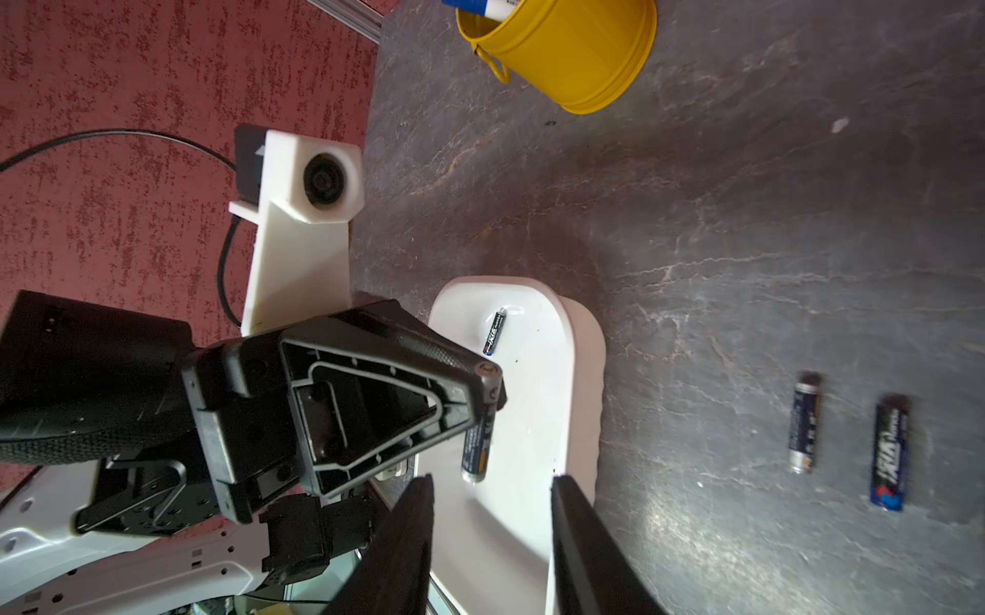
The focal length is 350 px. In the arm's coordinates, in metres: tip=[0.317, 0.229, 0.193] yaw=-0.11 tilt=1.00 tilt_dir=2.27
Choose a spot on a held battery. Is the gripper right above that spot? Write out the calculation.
Held battery: at (478, 447)
Where the gripper would land: (707, 424)
Error right in the image ≈ -0.023 m
Error up in the image ≈ 0.007 m, ignoring height (the point only appears below the landing spot because of the viewpoint)
Image right, in the arm's axes = (cos(yaw), sin(yaw)) = (cos(-0.11), sin(-0.11)) = (0.994, -0.110)
Image up, in the arm's axes = (-sin(yaw), cos(yaw)) = (0.110, 0.994)
Move = error right × image right + error up × image up = -0.023 × (0.994, -0.110) + 0.007 × (0.110, 0.994) = (-0.022, 0.009) m
New position = tip + move = (0.317, 0.229) + (-0.022, 0.009) = (0.295, 0.238) m
Distance to move = √((-0.022)² + 0.009²) = 0.024 m
Lined up (within 0.02 m)? 0.024 ≥ 0.02, so no
